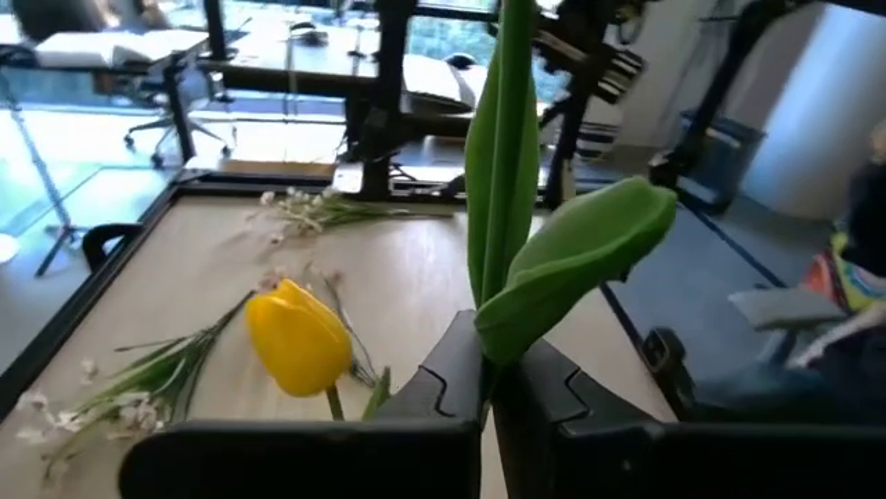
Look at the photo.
Answer: to be horizontally centred in the photo, the leaf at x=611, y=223 moves left.
The bloom at x=296, y=330 is offset from the leaf at x=611, y=223, in the camera's directions, by 8.6 cm to the left, 3.4 cm down and 8.6 cm forward.
